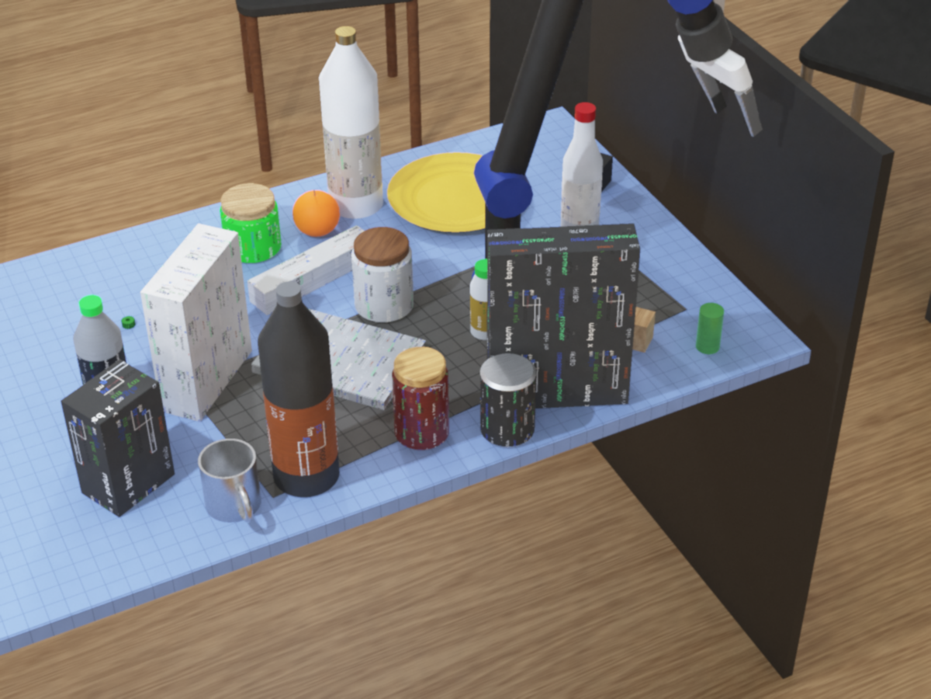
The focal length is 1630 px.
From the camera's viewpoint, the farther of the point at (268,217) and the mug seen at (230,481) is the point at (268,217).
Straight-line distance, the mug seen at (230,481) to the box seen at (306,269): 0.48 metres.
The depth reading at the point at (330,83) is 2.45 metres.
